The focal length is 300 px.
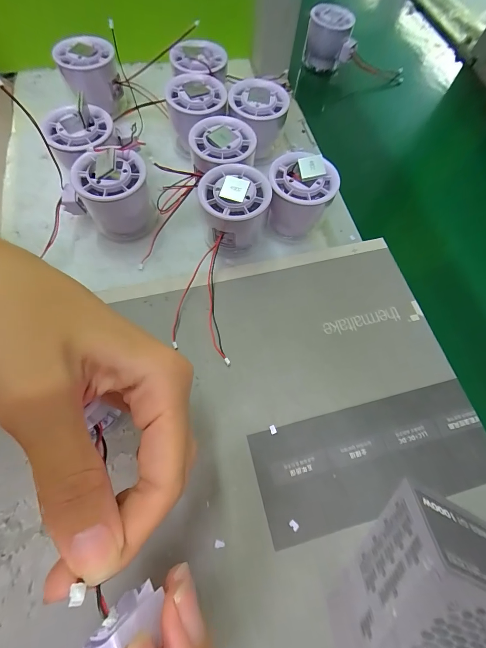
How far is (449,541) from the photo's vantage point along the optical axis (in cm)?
19.3

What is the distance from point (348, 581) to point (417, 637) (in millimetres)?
45

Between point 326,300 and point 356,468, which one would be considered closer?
point 356,468

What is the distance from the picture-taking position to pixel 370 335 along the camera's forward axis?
247 millimetres

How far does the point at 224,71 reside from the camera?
316 millimetres

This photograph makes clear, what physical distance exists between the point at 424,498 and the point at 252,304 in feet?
0.596

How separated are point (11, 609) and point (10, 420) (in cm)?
17.1

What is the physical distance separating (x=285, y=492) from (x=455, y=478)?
0.118m

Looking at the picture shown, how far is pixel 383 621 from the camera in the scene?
177mm

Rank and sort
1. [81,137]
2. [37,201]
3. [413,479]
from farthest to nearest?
[37,201] → [81,137] → [413,479]

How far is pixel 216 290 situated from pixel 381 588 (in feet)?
0.753

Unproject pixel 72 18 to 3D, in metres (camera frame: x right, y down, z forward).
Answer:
(-0.156, -0.280, 0.277)

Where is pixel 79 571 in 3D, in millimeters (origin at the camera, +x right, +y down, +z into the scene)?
(-50, 75, 92)

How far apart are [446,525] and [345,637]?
9.1 centimetres

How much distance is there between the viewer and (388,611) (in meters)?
0.179

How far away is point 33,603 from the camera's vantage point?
0.172 metres

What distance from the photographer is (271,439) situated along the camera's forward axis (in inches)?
8.48

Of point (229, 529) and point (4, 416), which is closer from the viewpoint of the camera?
point (4, 416)

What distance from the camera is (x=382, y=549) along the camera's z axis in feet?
0.627

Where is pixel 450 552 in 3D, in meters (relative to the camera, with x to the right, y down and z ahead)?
(0.131, 0.144, 0.191)

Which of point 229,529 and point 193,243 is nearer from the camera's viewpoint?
point 229,529

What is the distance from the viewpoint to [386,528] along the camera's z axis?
19.5 centimetres

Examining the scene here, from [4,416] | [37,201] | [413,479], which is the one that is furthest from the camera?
[37,201]
